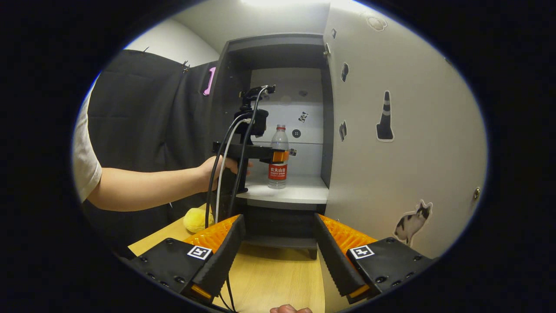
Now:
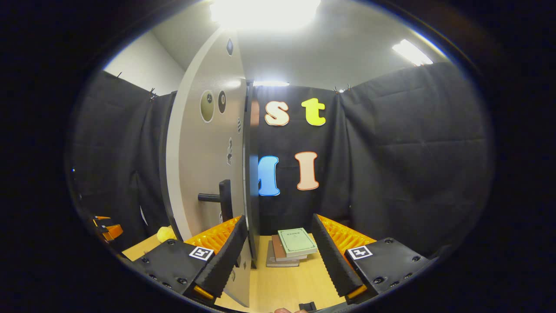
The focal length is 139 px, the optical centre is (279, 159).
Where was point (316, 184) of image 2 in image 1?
hidden
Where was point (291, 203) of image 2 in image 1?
hidden
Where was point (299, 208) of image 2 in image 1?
hidden
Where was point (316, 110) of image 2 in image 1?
hidden
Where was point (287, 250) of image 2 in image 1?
hidden
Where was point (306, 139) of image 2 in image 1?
hidden
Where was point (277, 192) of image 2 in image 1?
hidden
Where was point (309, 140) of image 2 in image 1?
hidden
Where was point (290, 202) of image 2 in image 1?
hidden
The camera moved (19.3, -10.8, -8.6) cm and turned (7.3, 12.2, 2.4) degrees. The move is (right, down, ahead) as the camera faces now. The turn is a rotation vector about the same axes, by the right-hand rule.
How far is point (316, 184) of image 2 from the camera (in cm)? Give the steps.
Match in image 1: hidden, so can't triangulate
Depth ≈ 87.7 cm
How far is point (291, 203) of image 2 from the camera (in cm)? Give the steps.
Match in image 1: hidden, so can't triangulate
Depth ≈ 86.4 cm
